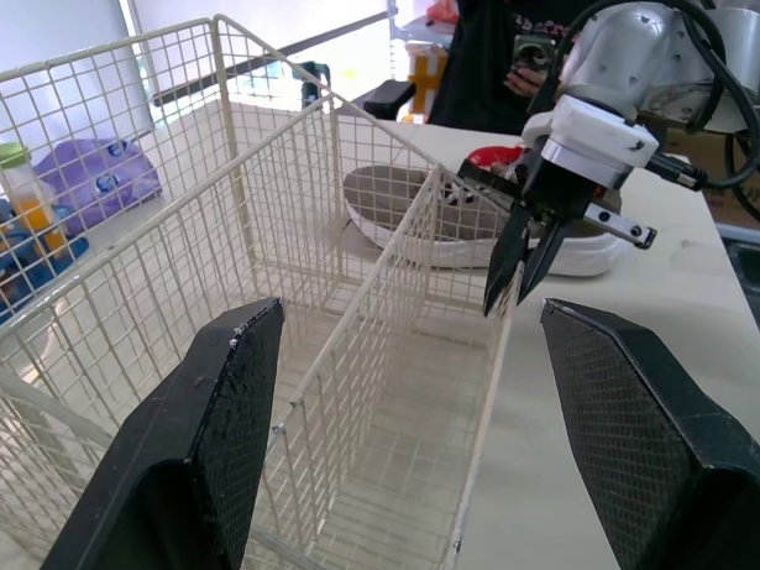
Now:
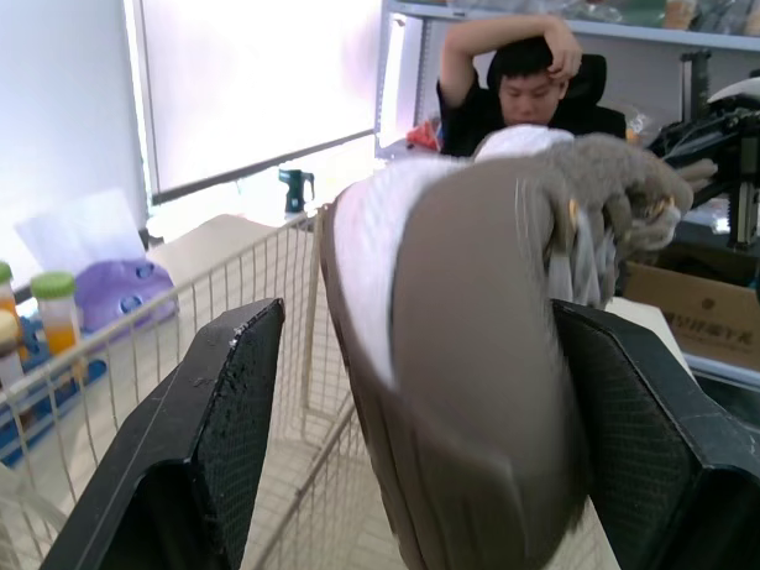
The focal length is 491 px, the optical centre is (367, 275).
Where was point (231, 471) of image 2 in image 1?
on the gripper
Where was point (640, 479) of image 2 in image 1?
on the gripper
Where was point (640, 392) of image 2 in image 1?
on the gripper
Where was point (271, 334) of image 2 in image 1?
on the gripper
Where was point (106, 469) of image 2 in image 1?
on the gripper
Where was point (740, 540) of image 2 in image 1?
on the gripper
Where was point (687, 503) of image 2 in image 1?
on the gripper
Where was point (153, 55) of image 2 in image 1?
out of view
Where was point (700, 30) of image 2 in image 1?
out of view
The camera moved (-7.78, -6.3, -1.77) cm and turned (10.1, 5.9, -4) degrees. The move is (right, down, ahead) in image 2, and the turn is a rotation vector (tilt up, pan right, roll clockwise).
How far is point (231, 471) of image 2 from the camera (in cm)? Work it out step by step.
Match in image 1: it moves with the camera, so can't triangulate
Estimated depth: about 6.9 cm
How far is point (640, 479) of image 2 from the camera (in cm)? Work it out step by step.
Match in image 1: it moves with the camera, so can't triangulate
Estimated depth: about 6.7 cm
